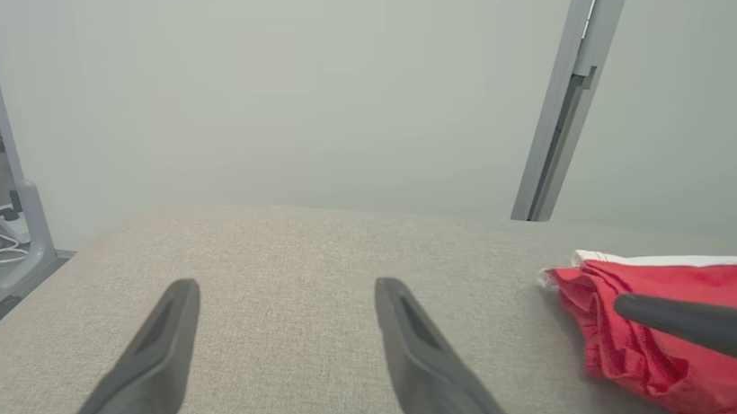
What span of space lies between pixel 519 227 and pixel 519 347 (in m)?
0.209

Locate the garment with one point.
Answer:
(690, 348)

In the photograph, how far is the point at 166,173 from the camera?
30.81 inches

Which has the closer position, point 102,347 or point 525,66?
point 102,347

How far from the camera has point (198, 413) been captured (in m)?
0.226

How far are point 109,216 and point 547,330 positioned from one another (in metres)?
0.824

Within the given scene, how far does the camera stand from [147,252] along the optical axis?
0.377 m

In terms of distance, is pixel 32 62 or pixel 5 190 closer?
pixel 32 62

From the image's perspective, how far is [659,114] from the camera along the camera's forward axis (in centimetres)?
74.8

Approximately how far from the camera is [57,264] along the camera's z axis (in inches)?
35.76

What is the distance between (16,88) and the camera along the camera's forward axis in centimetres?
69.6

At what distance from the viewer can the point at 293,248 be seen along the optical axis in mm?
401

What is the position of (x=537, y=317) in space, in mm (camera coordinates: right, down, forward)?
(117, 78, 328)

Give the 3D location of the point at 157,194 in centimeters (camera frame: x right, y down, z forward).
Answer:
(-40.4, -2.6, 80.2)

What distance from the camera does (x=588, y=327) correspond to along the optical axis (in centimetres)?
29.9

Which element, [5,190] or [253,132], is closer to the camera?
[253,132]

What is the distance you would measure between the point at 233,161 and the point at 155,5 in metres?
0.275

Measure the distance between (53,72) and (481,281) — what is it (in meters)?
0.764
